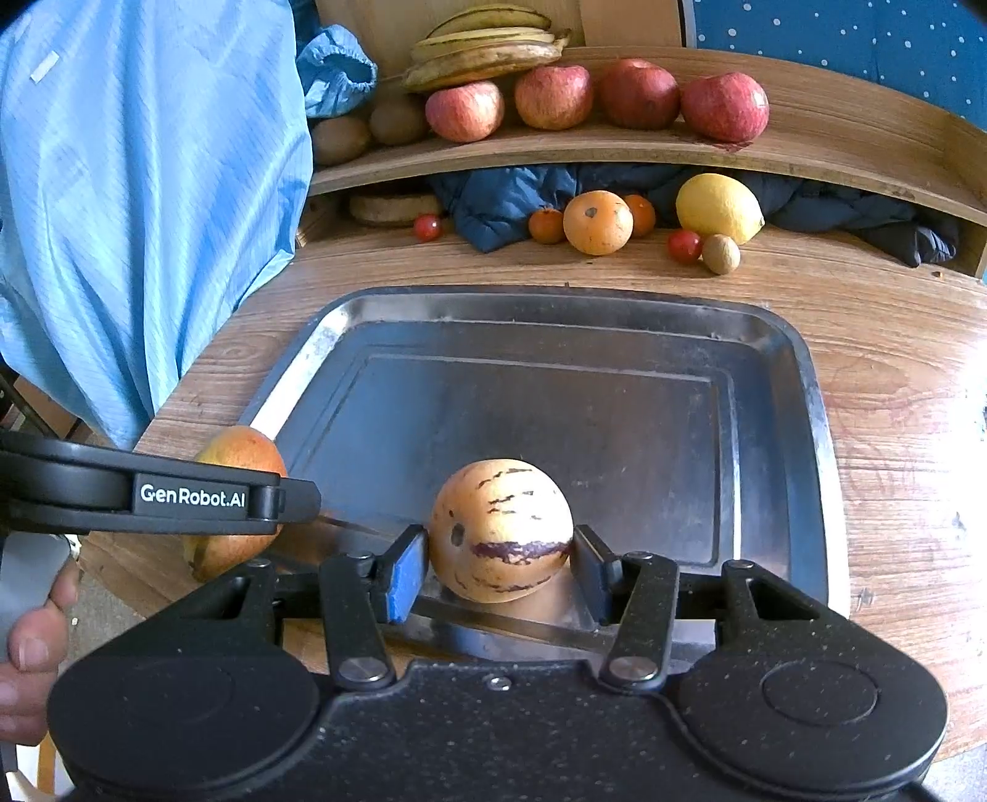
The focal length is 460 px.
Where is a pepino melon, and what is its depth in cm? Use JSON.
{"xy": [500, 531], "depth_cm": 11.8}
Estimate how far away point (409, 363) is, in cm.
26.5
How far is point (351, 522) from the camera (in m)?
0.204
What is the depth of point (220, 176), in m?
0.305
